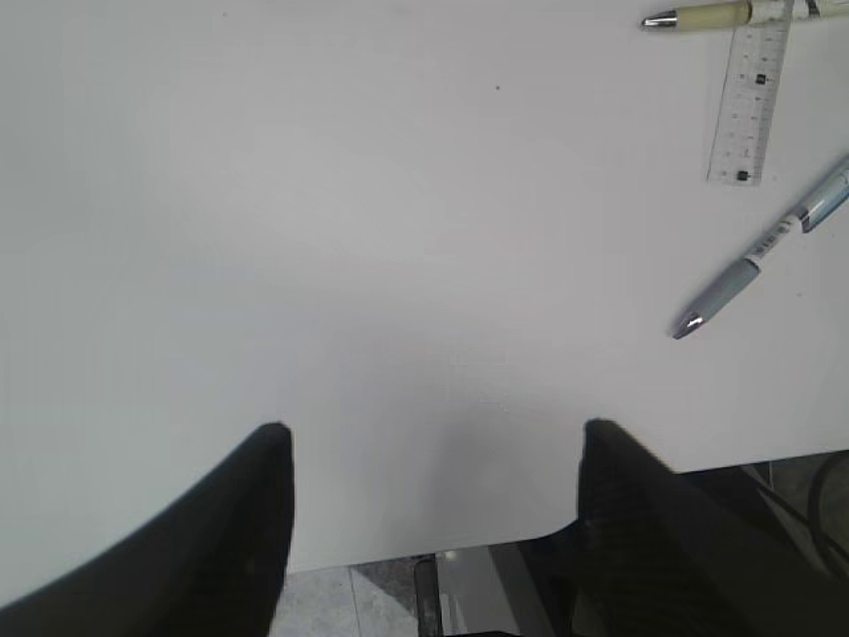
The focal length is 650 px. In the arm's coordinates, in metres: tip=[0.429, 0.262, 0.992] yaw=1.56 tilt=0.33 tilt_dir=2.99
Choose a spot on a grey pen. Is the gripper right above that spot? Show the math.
Grey pen: at (829, 195)
Where the gripper would land: (408, 340)
Gap right in the image ≈ 0.222 m
Gap up in the image ≈ 0.079 m
Image right, in the arm's axes = (cos(yaw), sin(yaw)) = (cos(1.56), sin(1.56)) = (0.011, 1.000)
Image up, in the arm's axes = (-sin(yaw), cos(yaw)) = (-1.000, 0.011)
Move = gap right * image right + gap up * image up = 0.222 * (0.011, 1.000) + 0.079 * (-1.000, 0.011) = (-0.077, 0.223) m
New position = tip + move = (0.429, 0.262) + (-0.077, 0.223) = (0.352, 0.485) m
Distance to move = sqrt((-0.077)^2 + 0.223^2) = 0.236 m
Lined up (within 0.02 m)? 0.236 >= 0.02, so no
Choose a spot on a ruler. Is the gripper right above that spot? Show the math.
Ruler: at (759, 45)
Where the gripper would land: (408, 340)
Gap right in the image ≈ 0.184 m
Gap up in the image ≈ 0.159 m
Image right, in the arm's axes = (cos(yaw), sin(yaw)) = (cos(1.56), sin(1.56)) = (0.011, 1.000)
Image up, in the arm's axes = (-sin(yaw), cos(yaw)) = (-1.000, 0.011)
Move = gap right * image right + gap up * image up = 0.184 * (0.011, 1.000) + 0.159 * (-1.000, 0.011) = (-0.157, 0.186) m
New position = tip + move = (0.429, 0.262) + (-0.157, 0.186) = (0.272, 0.448) m
Distance to move = sqrt((-0.157)^2 + 0.186^2) = 0.243 m
Lined up (within 0.02 m)? 0.243 >= 0.02, so no
